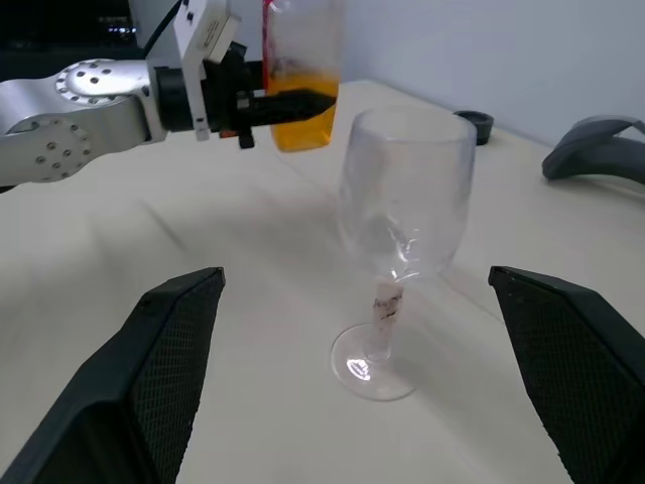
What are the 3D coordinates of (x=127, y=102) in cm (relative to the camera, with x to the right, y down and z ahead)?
(-14.1, -10.6, 29.0)

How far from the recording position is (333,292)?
339 mm

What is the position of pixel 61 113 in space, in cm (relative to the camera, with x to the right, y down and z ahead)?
(-17.6, -9.1, 26.8)

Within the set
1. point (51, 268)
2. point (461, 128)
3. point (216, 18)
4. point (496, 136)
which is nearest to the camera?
point (461, 128)

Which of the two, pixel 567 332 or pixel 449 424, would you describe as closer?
pixel 567 332

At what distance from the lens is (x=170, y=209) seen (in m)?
0.442

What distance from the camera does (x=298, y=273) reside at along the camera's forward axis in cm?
35.7

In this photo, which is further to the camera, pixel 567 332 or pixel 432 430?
pixel 432 430

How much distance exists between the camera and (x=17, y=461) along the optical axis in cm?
5.1

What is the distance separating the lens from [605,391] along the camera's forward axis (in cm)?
6.3

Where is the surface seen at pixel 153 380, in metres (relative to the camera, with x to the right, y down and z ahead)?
(-0.026, 0.022, 0.063)

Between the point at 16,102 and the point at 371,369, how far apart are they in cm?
30.4

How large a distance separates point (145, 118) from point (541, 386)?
1.038 ft

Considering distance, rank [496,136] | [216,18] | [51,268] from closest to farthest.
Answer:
[216,18], [51,268], [496,136]

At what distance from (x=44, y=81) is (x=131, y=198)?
18.6 centimetres

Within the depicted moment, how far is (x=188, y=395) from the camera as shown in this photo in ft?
0.253

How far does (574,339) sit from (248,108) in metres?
0.285

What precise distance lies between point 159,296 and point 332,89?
0.943ft

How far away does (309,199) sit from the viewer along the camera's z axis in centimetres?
46.5

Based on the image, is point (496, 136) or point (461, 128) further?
point (496, 136)

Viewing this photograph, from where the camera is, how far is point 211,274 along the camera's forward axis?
95mm

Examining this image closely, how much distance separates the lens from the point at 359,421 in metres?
0.247

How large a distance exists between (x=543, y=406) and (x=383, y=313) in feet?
0.601
